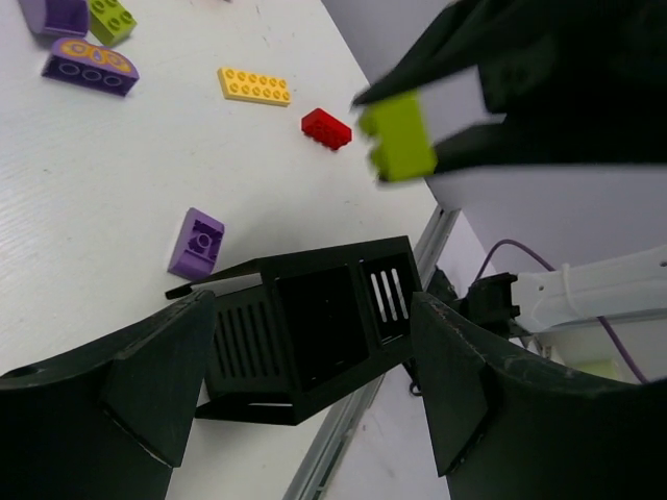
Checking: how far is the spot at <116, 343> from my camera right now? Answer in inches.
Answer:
3.7 in.
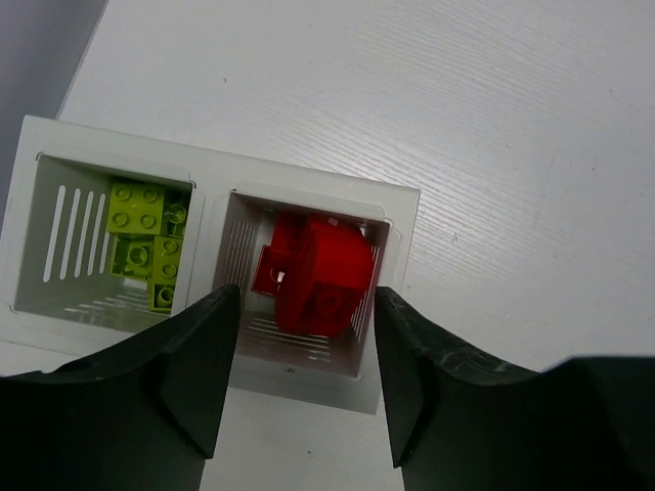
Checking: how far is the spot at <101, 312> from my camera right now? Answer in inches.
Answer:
8.3 in.
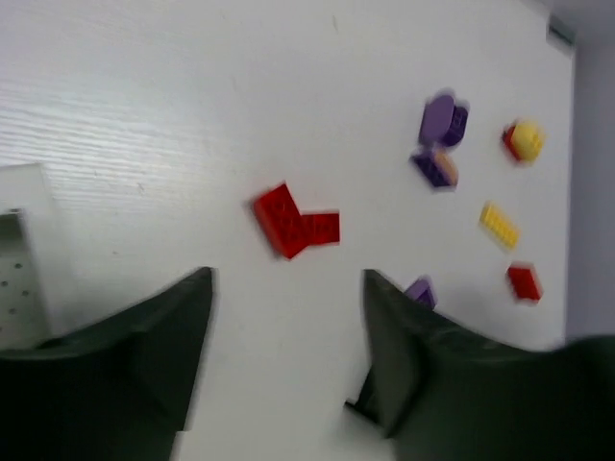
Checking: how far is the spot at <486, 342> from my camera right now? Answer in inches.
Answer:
3.1 in.
